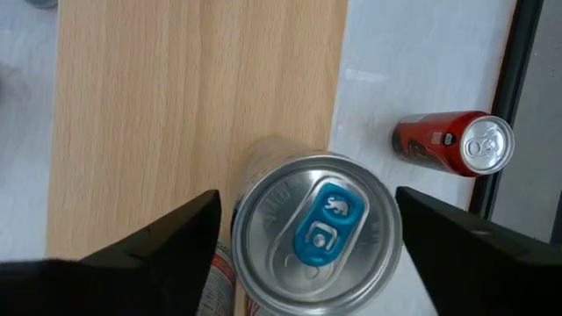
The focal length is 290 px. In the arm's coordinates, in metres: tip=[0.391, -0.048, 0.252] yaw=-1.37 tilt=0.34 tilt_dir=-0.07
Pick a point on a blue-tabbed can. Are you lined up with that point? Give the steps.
Blue-tabbed can: pixel (313, 230)
Where the gripper would land: (307, 206)
Offset right in the picture ≈ -0.003 m
Offset up in the picture ≈ -0.001 m
Picture right, in the arm's axes = (cos(yaw), sin(yaw)) = (cos(-1.37), sin(-1.37)) = (0.199, -0.980)
Picture up, in the arm's axes = (-sin(yaw), cos(yaw)) = (0.980, 0.199)
Move = offset right × picture right + offset up × picture up = -0.003 × (0.199, -0.980) + (-0.001) × (0.980, 0.199) = (-0.002, 0.003) m
New position = tip + move = (0.391, -0.048) + (-0.002, 0.003) = (0.389, -0.045) m
Distance to move = √((-0.002)² + 0.003²) = 0.004 m
Lined up (within 0.02 m)? 0.004 < 0.02, so yes
